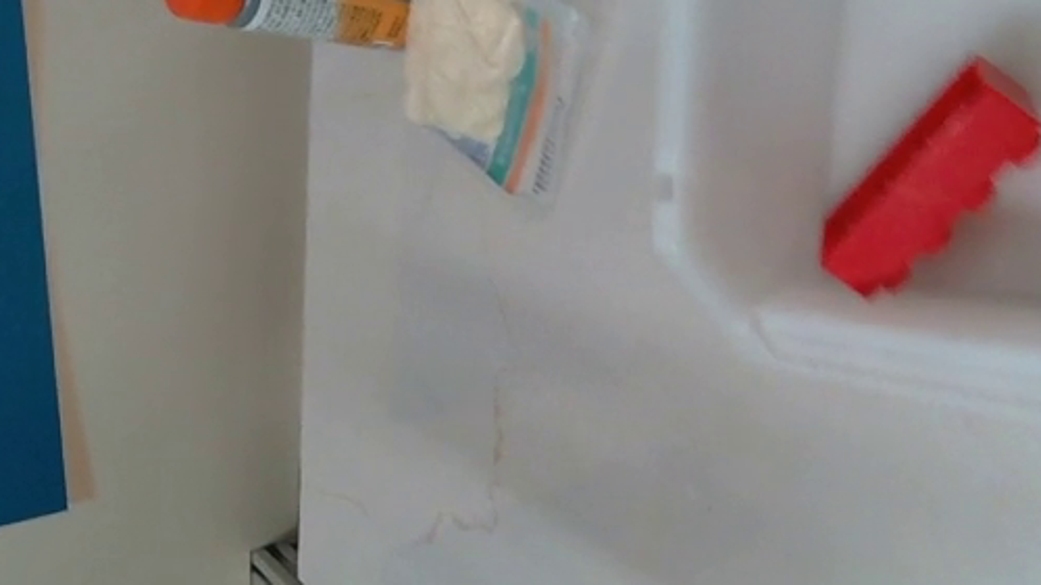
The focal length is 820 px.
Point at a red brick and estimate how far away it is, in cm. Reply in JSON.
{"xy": [933, 175], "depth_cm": 21.1}
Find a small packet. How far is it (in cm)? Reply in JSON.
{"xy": [486, 57], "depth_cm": 36.3}
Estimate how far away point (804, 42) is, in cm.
24.8
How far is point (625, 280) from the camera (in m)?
0.337
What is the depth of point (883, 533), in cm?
27.4
